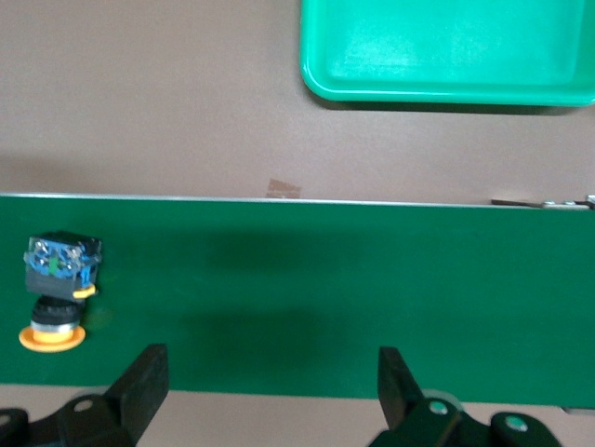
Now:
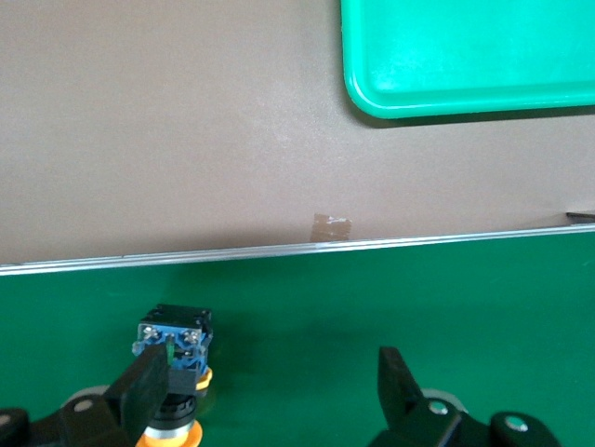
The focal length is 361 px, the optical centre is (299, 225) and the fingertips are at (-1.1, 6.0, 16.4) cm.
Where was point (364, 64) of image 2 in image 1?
[321, 53]
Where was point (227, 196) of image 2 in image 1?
[197, 156]
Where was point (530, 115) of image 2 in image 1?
[466, 110]
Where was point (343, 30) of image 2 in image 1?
[302, 22]
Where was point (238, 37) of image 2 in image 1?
[217, 21]
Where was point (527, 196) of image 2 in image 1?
[458, 182]
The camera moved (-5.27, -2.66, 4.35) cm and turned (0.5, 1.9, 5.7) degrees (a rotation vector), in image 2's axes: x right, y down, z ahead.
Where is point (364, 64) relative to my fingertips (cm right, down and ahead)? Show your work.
Match in image 1: (321, 53)
Lens distortion: small
Corrected for the turn = (321, 53) rotated by (-0.5, -1.9, -5.7) degrees = (292, 56)
Disparity in x = 292 − 364 = -72 px
Pixels from centre = 292 − 299 = -7 px
Depth = (focal length × move right − pixels from centre × move ahead) ÷ disparity = (361 × (-5.27) − (-7) × 4.35) ÷ (-72) = (-1902.47 − (-30.45)) ÷ (-72) = -1872.02 ÷ (-72) = 26.0 cm
Right of the camera = (x − centre x) × depth ÷ focal length = (364 − 299) × 26.0 ÷ 361 = 4.7 cm
Down from the camera = (y − centre y) × depth ÷ focal length = (64 − 225) × 26.0 ÷ 361 = -11.6 cm
From the fingertips = (right, down, depth) − fingertips = (4.7, -11.6, 26.0) − (-1.1, 6.0, 16.4) = (5.8, -17.6, 9.6) cm
Between the fingers? no
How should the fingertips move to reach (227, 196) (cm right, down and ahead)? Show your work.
Match in image 1: (197, 156)
Lens distortion: small
Corrected for the turn = (197, 156) rotated by (-0.5, -1.9, -5.7) degrees = (178, 170)
Disparity in x = 178 − 227 = -49 px
Pixels from centre = 178 − 299 = -121 px
Depth = (focal length × move right − pixels from centre × move ahead) ÷ disparity = (361 × (-5.27) − (-121) × 4.35) ÷ (-49) = (-1902.47 − (-526.35)) ÷ (-49) = -1376.12 ÷ (-49) = 28.1 cm
Right of the camera = (x − centre x) × depth ÷ focal length = (227 − 299) × 28.1 ÷ 361 = -5.6 cm
Down from the camera = (y − centre y) × depth ÷ focal length = (196 − 225) × 28.1 ÷ 361 = -2.3 cm
From the fingertips = (right, down, depth) − fingertips = (-5.6, -2.3, 28.1) − (-1.1, 6.0, 16.4) = (-4.5, -8.3, 11.7) cm
Between the fingers? no
